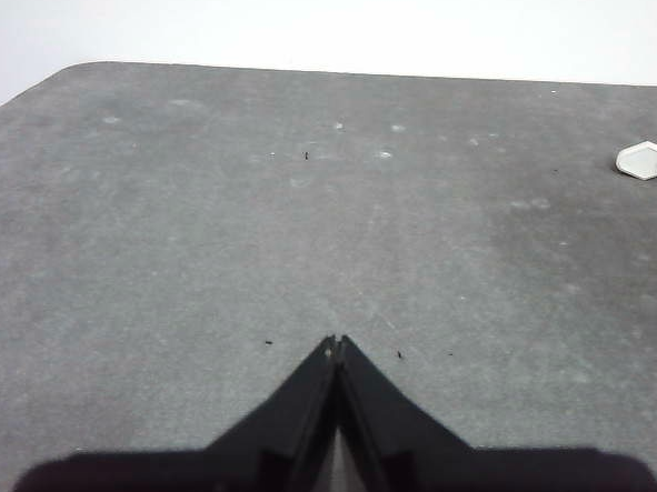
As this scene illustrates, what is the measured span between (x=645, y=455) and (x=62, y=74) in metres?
0.719

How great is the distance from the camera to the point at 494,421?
24.1 cm

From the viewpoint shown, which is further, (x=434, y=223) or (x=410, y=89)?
(x=410, y=89)

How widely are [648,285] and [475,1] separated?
470 millimetres

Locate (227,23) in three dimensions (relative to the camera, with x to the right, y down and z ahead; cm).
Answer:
(-13.4, -29.6, 67.9)

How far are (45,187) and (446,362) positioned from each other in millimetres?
343

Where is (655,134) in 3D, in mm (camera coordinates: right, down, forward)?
(357, -122, 550)

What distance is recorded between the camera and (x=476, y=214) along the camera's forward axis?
399 millimetres

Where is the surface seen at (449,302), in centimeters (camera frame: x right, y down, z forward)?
(7.5, 3.5, 31.1)

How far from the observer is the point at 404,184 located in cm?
43.6

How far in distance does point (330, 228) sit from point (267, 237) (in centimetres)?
4.8

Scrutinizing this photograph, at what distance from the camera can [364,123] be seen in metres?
0.552

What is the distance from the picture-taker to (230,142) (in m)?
0.499

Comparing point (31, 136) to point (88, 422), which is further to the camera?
point (31, 136)

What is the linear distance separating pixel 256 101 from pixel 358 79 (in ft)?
0.524

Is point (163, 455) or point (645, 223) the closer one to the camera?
point (163, 455)

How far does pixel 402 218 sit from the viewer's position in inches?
15.42

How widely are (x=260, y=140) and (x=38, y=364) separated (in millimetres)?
306

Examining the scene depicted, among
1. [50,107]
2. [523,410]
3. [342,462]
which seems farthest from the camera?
[50,107]

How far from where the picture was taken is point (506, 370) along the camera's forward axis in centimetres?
26.7

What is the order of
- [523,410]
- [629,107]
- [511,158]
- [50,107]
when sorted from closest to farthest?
[523,410]
[511,158]
[50,107]
[629,107]

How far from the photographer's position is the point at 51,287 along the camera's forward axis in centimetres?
31.3

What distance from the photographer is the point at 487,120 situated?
0.570m
